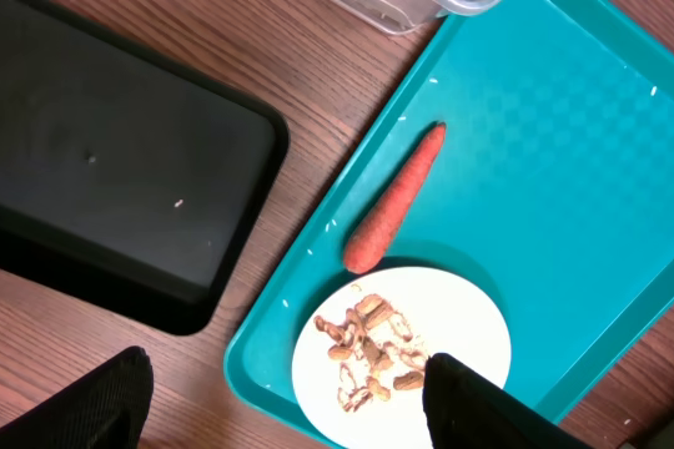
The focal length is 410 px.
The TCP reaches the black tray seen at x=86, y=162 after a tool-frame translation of 156 millimetres to the left, 21 millimetres down and 229 millimetres forward.
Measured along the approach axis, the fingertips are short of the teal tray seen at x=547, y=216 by 231 millimetres.
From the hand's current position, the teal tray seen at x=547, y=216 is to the right.
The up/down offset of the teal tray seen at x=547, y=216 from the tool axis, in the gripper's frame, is 67 millimetres down.
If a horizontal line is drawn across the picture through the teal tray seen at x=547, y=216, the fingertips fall below it.
